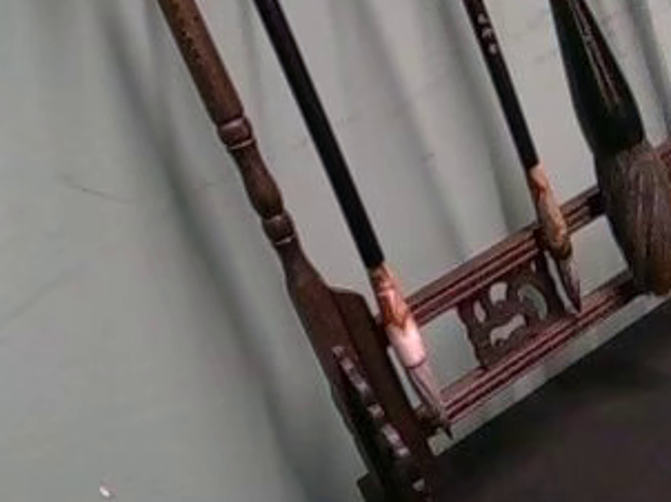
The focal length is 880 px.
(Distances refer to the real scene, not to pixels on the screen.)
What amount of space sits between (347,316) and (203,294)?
92 millimetres

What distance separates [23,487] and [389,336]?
18.6 centimetres

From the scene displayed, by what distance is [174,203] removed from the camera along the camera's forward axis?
385 mm

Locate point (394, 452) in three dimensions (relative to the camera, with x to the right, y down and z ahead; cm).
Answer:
(2.2, 7.4, 33.7)

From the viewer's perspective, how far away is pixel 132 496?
16.55 inches

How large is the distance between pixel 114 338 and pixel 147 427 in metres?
0.05

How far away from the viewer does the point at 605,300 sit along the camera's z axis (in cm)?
35.5

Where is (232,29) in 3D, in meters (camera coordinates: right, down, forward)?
(-0.044, -0.095, 0.369)

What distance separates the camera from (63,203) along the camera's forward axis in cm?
37.0

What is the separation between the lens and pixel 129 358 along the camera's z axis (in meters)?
0.40

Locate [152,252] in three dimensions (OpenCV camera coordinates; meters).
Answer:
(-0.080, 0.000, 0.388)

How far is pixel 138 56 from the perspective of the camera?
14.21 inches

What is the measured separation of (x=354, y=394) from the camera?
13.18 inches

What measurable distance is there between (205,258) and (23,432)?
0.11 metres

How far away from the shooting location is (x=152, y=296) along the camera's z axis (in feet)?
1.29

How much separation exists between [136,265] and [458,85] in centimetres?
16.9

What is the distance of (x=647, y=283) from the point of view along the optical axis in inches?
13.97

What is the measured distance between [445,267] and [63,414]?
189 mm
